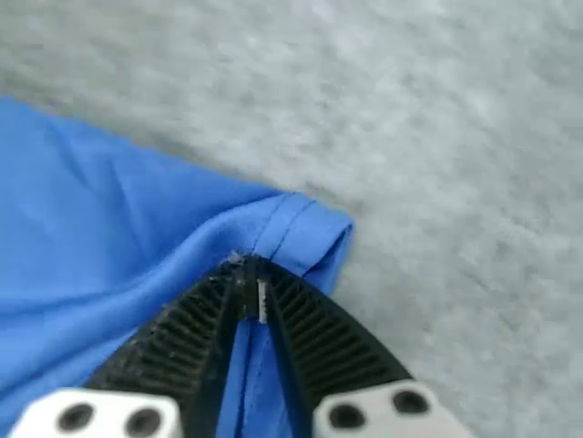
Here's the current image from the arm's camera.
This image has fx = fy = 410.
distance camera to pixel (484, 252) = 4.9 in
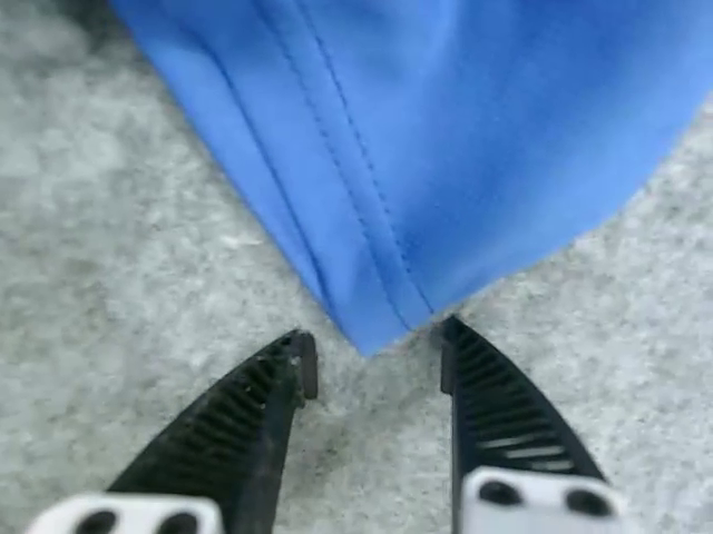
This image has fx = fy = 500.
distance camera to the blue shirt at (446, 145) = 3.8 in
